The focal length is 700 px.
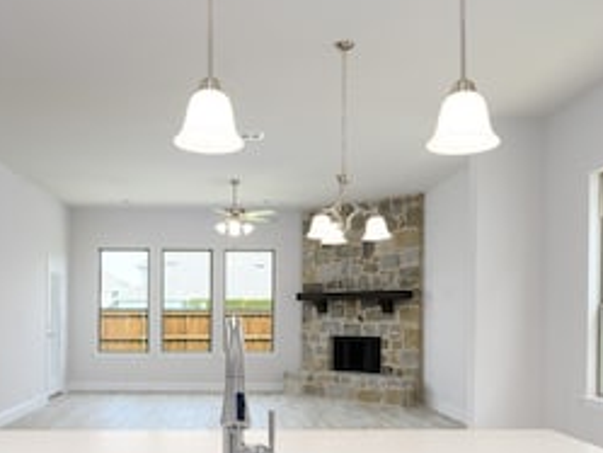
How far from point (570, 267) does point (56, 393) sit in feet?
23.8

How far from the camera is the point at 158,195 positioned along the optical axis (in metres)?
9.53

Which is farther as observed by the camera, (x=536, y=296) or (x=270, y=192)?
(x=270, y=192)

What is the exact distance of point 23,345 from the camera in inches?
321

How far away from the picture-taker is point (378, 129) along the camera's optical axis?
6.38m

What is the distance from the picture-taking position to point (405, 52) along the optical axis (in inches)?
180

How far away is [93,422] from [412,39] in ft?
17.4

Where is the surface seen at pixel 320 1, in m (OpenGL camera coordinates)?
(0.08, 1.14, -3.86)

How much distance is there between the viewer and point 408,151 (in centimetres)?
723

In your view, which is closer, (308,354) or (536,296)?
(536,296)

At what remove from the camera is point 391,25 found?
4.18 metres

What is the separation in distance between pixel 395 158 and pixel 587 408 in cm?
324

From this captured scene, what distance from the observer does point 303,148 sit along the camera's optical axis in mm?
7068

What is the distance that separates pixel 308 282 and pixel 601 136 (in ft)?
19.9

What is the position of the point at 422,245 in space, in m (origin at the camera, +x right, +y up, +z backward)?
(1.54, -0.30, -9.38)

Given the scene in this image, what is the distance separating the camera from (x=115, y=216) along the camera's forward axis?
10.8m

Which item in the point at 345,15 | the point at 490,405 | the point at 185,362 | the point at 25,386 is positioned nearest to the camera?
the point at 345,15

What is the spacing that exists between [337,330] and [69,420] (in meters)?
4.30

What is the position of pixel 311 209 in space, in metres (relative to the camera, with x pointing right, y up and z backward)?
(0.10, 0.21, -10.81)

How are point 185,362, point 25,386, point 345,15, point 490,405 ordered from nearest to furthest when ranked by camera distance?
1. point 345,15
2. point 490,405
3. point 25,386
4. point 185,362

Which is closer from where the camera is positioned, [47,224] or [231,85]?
[231,85]

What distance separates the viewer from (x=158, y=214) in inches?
429

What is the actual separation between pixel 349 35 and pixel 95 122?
2.67 meters
